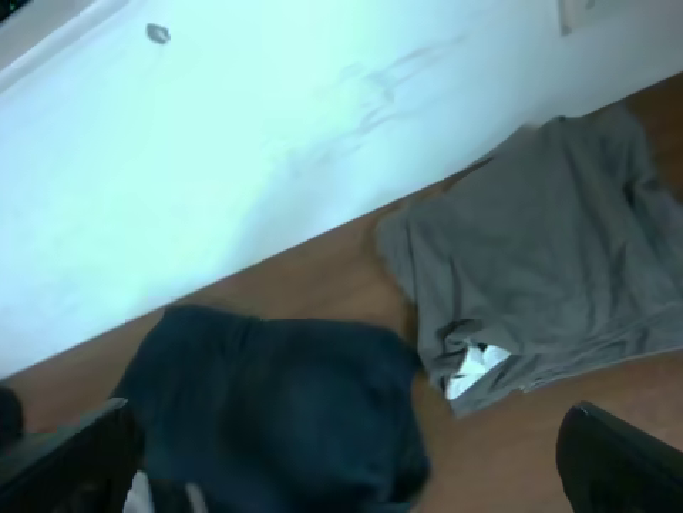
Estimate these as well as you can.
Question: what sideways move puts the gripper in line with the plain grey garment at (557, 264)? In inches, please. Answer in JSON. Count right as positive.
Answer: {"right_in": 7.8}

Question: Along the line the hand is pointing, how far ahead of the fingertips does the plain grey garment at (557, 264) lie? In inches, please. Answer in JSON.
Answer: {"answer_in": 13.0}

